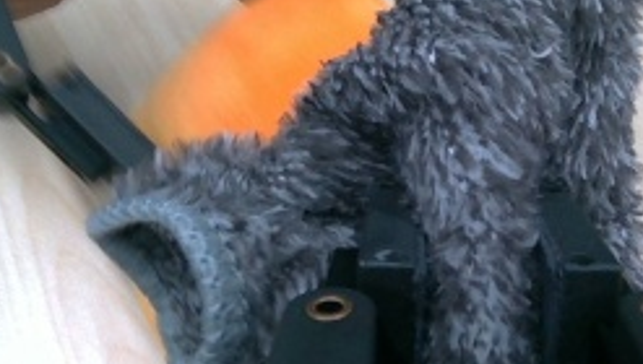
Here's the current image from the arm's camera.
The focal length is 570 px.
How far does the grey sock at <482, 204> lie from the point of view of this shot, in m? 0.079 metres
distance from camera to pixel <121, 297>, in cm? 20.5 centimetres
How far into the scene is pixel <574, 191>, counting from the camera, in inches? 3.5 inches
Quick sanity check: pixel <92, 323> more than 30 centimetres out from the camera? no
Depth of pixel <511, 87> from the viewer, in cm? 8.1 centimetres
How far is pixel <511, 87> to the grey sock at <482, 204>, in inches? 0.7 inches
